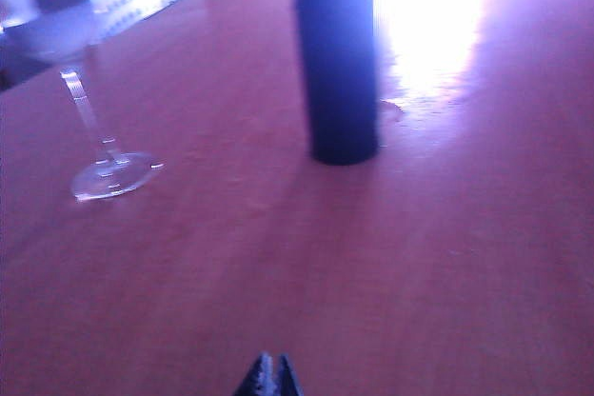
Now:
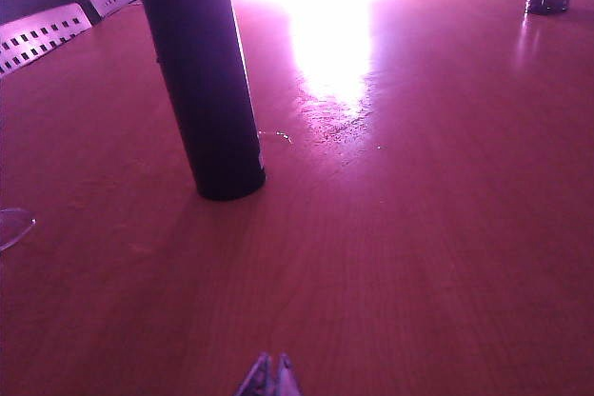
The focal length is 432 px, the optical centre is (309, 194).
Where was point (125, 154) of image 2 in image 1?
[237, 111]
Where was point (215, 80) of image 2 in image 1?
[347, 37]
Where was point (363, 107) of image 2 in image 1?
[486, 77]
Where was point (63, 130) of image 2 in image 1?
[179, 84]
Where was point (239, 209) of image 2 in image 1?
[352, 175]
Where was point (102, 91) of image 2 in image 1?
[214, 48]
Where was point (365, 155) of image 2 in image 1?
[491, 130]
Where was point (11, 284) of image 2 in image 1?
[138, 223]
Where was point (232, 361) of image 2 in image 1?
[351, 327]
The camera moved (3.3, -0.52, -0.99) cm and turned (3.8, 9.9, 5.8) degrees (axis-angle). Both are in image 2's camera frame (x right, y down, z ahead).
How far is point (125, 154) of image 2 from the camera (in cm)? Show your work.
Same point in image 1: (237, 111)
Lens distortion: small
Corrected for the turn = (237, 111) rotated by (-3.8, -9.9, -5.8) degrees = (151, 149)
Disparity in x = 151 - 125 = 26 px
Pixels from centre = 151 - 309 = -158 px
Depth = (focal length × move right - pixels from centre × move ahead) / disparity = (432 × 3.3 - (-158) × (-0.99)) / 26 = (1425.6 - 156.42) / 26 = 1269.18 / 26 = 48.8 cm
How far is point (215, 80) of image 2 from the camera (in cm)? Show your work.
Same point in image 1: (347, 37)
Lens distortion: small
Corrected for the turn = (347, 37) rotated by (-3.8, -9.9, -5.8) degrees = (258, 69)
Disparity in x = 258 - 215 = 43 px
Pixels from centre = 258 - 309 = -51 px
Depth = (focal length × move right - pixels from centre × move ahead) / disparity = (432 × 3.3 - (-51) × (-0.99)) / 43 = (1425.6 - 50.49) / 43 = 1375.11 / 43 = 32.0 cm
